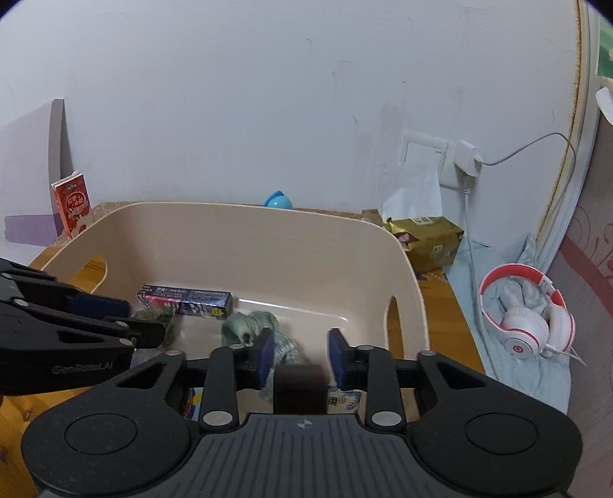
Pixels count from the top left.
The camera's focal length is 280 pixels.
How far off is the spot at (x=259, y=72) from whoever took this picture, in centimetres? Roughly is fine. 41 cm
Given the spot at (x=377, y=230) and the spot at (x=227, y=162), return the one closer to the camera. the spot at (x=377, y=230)
What depth would a depth sensor at the camera report for the spot at (x=392, y=126), in centimetres? Roughly is fine. 45 cm
Is the spot at (x=67, y=190) located more distant from the camera compared to the spot at (x=357, y=382)? (yes/no) yes
What's the camera depth reading for the spot at (x=295, y=225), in centimetres? Roughly is fine. 27 cm
